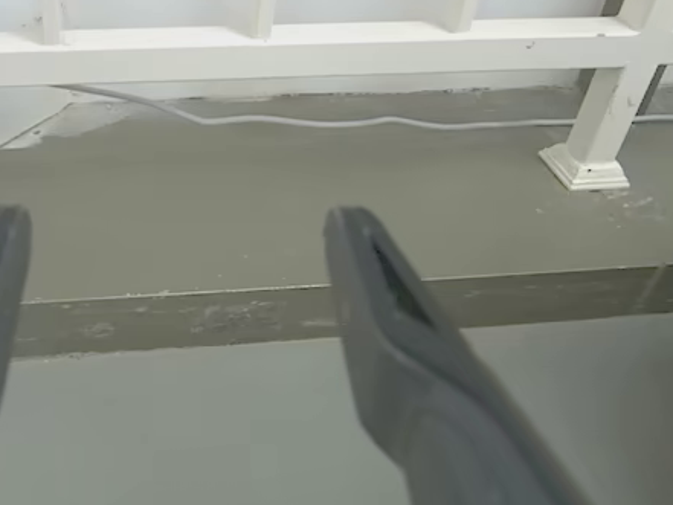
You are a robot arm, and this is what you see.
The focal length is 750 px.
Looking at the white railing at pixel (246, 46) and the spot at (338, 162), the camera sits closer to the white railing at pixel (246, 46).
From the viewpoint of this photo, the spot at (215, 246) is 73.0 centimeters away.
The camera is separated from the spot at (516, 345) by 80.4 centimeters.
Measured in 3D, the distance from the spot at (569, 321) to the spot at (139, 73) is 50.1 centimeters.
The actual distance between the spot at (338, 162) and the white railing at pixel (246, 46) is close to 23.4 centimeters.
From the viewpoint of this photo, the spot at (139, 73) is 65.4 centimeters away.
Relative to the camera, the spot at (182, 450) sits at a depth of 64.1 centimeters.
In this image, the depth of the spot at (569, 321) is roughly 83.8 centimeters.
